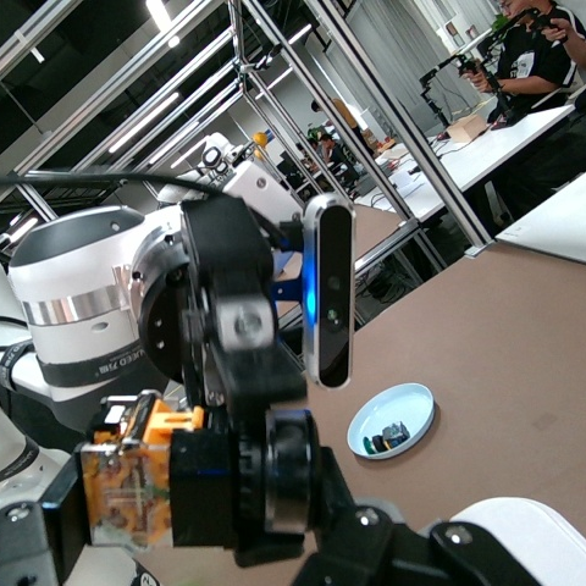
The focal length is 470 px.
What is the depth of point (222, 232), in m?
0.171
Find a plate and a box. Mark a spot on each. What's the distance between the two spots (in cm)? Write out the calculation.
Plate: at (407, 402), depth ~ 92.1 cm
Box: at (470, 127), depth ~ 258.9 cm
Difference across the image ~ 147.5 cm
Depth difference = 258.9 - 92.1 = 166.8 cm
Distance = sqrt(difference across the image**2 + depth difference**2) = sqrt(147.5**2 + 166.8**2) = 222.7 cm
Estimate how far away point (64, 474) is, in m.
0.133
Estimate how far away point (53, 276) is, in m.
0.298
